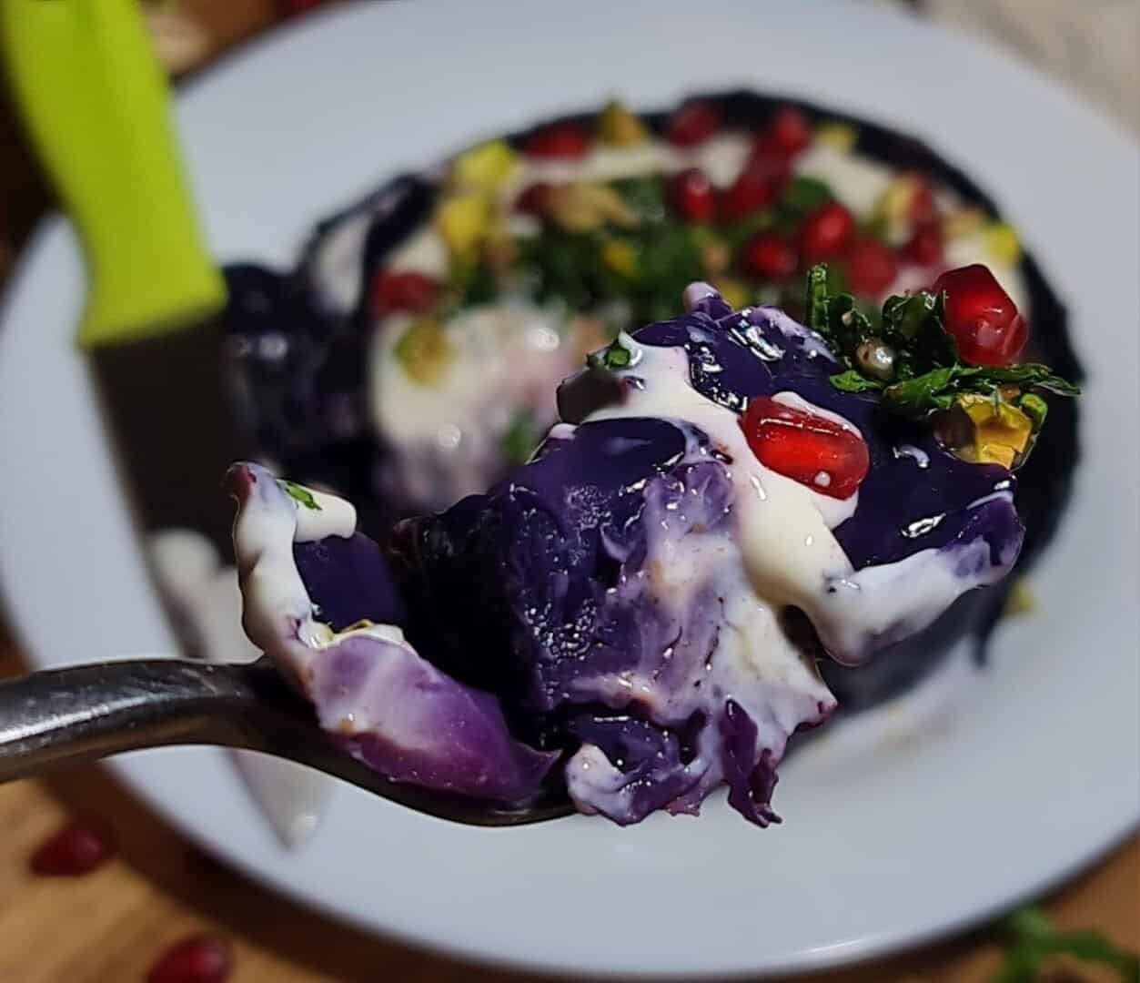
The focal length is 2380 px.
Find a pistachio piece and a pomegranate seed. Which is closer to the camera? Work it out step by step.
Pistachio piece: pixel (589, 207), depth ≈ 32.7 cm
Pomegranate seed: pixel (806, 447), depth ≈ 16.7 cm
Compare the depths: 16.7 < 32.7
Closer to the camera: pomegranate seed
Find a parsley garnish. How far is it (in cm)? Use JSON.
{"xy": [913, 352], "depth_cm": 17.3}
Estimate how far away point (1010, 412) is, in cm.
17.3
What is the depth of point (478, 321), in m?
0.319
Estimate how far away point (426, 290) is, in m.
0.323
